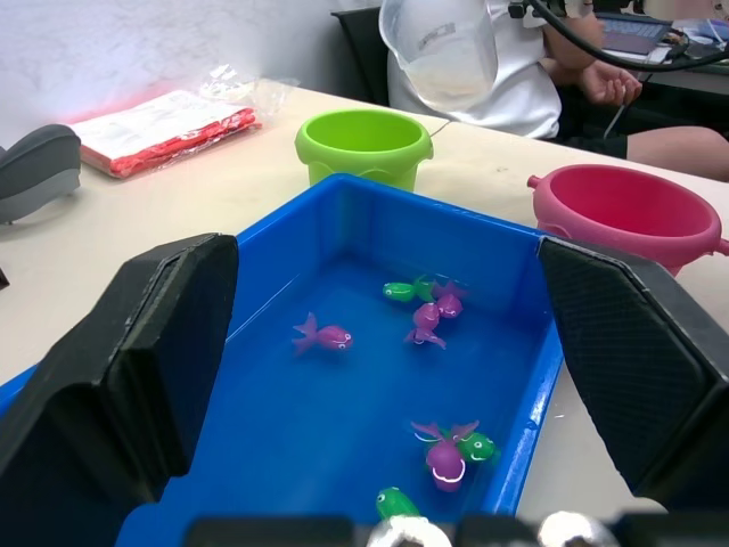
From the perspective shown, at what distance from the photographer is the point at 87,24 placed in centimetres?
58.3

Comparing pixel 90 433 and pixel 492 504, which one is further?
pixel 492 504

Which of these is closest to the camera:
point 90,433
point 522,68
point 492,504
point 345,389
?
point 90,433

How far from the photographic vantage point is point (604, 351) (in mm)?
73

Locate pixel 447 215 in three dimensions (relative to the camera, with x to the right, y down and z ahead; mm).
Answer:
(57, -38, 303)

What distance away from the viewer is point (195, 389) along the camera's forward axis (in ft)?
0.23

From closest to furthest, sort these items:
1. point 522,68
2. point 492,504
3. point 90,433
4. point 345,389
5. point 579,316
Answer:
point 90,433
point 579,316
point 492,504
point 345,389
point 522,68

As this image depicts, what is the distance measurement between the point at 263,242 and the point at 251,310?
45 millimetres

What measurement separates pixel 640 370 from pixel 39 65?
721mm

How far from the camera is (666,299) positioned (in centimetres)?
6.4

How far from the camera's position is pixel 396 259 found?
339mm

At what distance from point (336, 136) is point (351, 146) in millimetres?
21

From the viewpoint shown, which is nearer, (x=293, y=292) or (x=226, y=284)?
(x=226, y=284)

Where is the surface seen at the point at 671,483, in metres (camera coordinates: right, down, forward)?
(0.044, 0.030, 0.062)

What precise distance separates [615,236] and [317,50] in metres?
0.84

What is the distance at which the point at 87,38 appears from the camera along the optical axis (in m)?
0.59

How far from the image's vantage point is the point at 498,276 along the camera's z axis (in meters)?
0.30

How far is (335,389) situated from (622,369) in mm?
214

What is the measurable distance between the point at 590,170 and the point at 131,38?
642 millimetres

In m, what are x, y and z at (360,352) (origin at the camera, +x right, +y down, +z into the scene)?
(-0.002, 0.053, 0.290)

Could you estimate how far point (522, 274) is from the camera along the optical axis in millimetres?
289

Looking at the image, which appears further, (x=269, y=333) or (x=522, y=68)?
(x=522, y=68)

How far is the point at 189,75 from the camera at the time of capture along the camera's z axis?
720mm
